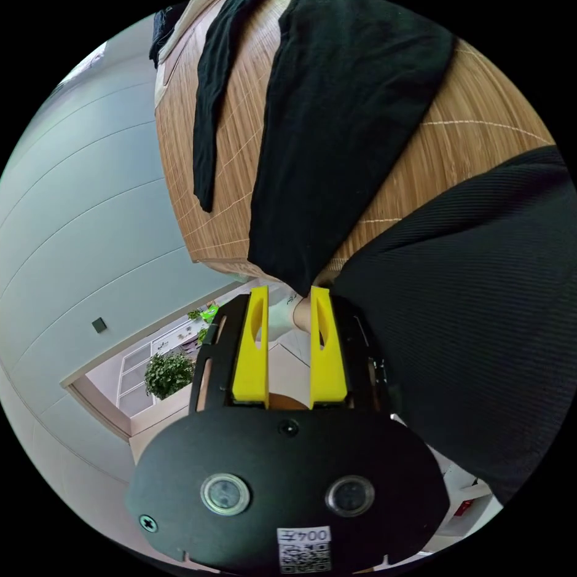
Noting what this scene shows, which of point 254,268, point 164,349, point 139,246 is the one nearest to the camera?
point 254,268

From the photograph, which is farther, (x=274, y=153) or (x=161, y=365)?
(x=161, y=365)

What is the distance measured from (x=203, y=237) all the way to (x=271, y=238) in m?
0.44

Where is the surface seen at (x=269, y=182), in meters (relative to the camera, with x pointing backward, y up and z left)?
(-0.255, 0.173, 0.031)

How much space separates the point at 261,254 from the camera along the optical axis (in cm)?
35.7

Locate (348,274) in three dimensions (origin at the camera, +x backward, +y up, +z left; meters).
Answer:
(-0.196, 0.017, -0.070)

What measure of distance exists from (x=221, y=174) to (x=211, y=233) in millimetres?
226

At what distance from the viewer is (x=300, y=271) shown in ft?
0.98

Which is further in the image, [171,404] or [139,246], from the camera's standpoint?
[171,404]

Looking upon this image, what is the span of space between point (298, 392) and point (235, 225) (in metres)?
1.97

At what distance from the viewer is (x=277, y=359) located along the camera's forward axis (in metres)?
2.25

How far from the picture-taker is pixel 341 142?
0.459 ft

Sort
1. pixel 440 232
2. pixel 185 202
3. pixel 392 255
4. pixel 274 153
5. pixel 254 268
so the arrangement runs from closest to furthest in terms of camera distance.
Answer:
pixel 440 232 → pixel 392 255 → pixel 274 153 → pixel 254 268 → pixel 185 202

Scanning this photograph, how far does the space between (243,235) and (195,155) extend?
35.0cm

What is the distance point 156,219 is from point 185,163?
3.180 feet

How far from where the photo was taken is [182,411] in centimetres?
155.4

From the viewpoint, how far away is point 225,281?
174.8 centimetres

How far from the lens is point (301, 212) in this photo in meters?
0.23

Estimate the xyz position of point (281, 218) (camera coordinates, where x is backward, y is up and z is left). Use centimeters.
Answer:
(-27.3, 11.5, 1.2)

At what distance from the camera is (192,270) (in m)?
1.47

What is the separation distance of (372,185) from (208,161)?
1.439ft

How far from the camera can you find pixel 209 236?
566mm

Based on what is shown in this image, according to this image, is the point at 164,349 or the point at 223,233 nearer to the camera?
the point at 223,233
